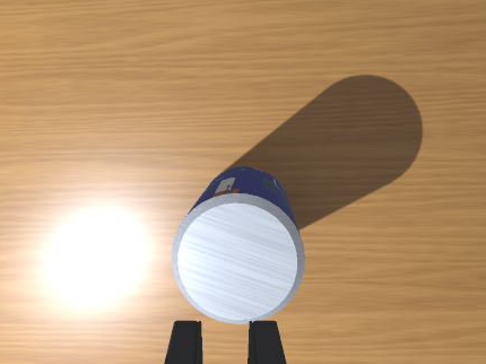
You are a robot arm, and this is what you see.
Work out how far the can located at (240, 249) is from the camera's viewpoint.
A. 4.9 in B. 8.6 in C. 2.8 in D. 1.6 in
B. 8.6 in
i need the depth for the spot at (466, 230)
A. 7.8 in B. 13.3 in
B. 13.3 in
How far does the spot at (86, 128) lie from the point of view of this shot?
A. 7.6 in B. 13.2 in
B. 13.2 in
For this image, determine the depth of the spot at (91, 172).
A. 6.1 in B. 13.4 in C. 2.8 in D. 29.4 in
B. 13.4 in
Tell me the distance from the viewpoint to the spot at (97, 250).
A. 20.7 in B. 13.8 in
B. 13.8 in
Does the spot at (400, 8) fall at a range of less than 20 in from the camera?
A. Yes B. No
A. Yes
I'd like the distance from the camera to the spot at (325, 0).
A. 12.5 in B. 24.5 in
A. 12.5 in
